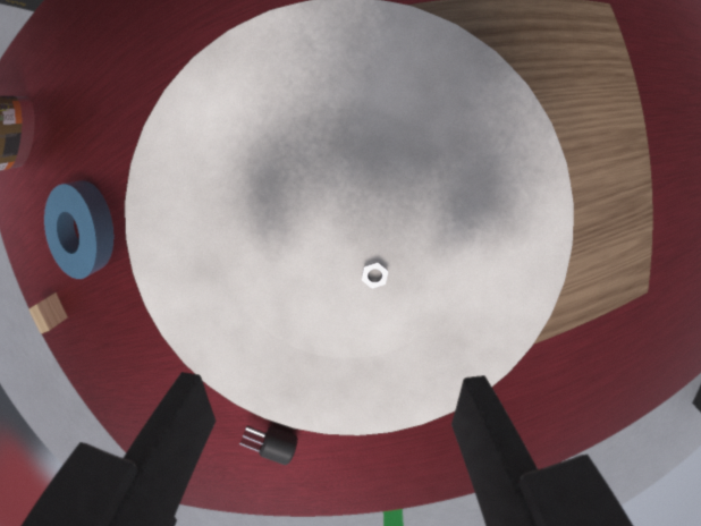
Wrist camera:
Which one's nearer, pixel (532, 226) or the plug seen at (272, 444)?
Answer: Pixel (532, 226) is in front.
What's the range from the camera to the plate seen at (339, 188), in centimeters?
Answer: Roughly 15.5 centimeters from the viewpoint.
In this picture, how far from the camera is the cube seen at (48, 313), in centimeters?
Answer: It's about 18.1 centimeters away.
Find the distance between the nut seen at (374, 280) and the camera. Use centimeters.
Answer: Its depth is about 16.7 centimeters.
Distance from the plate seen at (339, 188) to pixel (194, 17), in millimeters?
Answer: Approximately 144 millimeters.
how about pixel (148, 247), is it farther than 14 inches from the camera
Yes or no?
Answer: No
